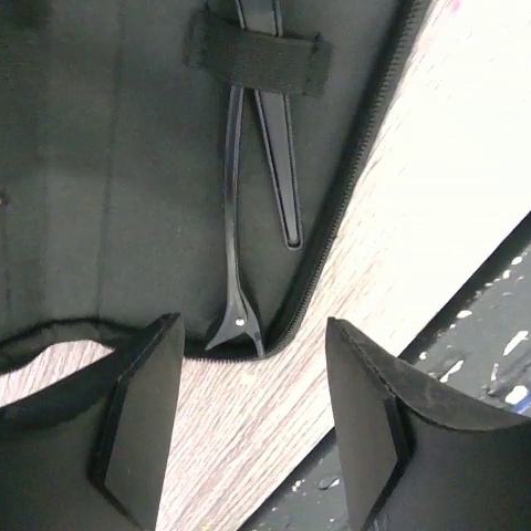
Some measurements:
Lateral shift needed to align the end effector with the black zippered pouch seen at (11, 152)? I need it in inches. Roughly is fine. left by 3 inches
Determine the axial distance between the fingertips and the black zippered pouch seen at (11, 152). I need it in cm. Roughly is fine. 5 centimetres
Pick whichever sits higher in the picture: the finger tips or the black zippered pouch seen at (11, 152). the black zippered pouch seen at (11, 152)
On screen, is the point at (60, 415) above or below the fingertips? below
